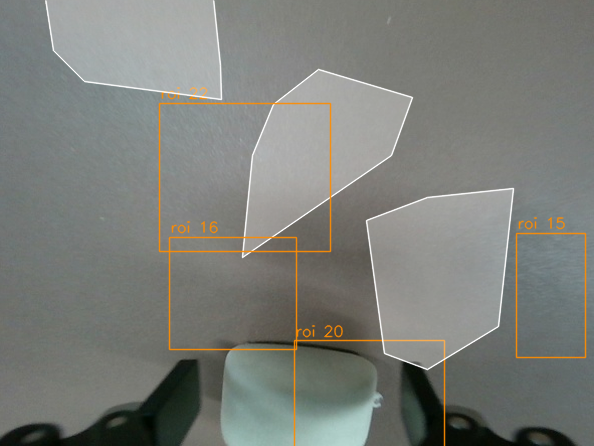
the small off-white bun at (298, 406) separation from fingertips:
2.6 cm
